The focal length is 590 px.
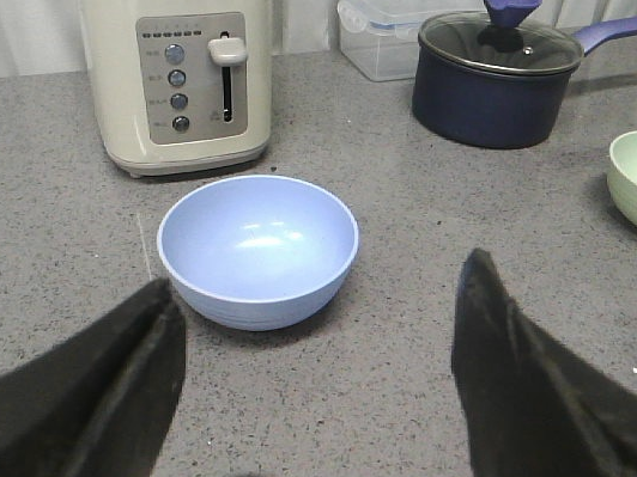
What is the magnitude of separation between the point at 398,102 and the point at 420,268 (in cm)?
29.1

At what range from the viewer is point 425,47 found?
23.24 inches

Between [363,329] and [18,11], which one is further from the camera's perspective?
[18,11]

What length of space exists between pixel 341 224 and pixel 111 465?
342 millimetres

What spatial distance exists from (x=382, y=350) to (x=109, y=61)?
0.980 ft

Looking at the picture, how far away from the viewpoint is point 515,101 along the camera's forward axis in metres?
0.57

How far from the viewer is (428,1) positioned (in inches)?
29.82

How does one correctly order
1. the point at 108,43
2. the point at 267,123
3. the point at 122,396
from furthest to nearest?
the point at 267,123 → the point at 108,43 → the point at 122,396

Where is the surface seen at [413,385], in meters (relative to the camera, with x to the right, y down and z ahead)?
(0.060, 0.092, 0.375)

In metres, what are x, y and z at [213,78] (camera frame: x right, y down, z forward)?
(-0.086, -0.131, 0.474)

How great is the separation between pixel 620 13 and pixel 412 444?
879mm

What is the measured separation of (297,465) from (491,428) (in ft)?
0.83

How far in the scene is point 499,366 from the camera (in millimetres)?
97

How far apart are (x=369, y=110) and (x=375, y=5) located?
0.17 meters

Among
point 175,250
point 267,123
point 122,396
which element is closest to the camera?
point 122,396

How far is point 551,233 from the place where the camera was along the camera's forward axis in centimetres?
50.1

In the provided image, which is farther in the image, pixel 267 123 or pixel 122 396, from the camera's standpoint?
pixel 267 123

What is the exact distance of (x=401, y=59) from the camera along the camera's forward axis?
706 mm

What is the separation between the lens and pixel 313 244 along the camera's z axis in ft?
1.46

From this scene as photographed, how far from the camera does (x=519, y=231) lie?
1.646 ft

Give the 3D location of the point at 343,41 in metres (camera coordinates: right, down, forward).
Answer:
(0.033, -0.262, 0.763)

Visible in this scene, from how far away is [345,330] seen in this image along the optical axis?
408 mm

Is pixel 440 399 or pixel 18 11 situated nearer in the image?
pixel 440 399
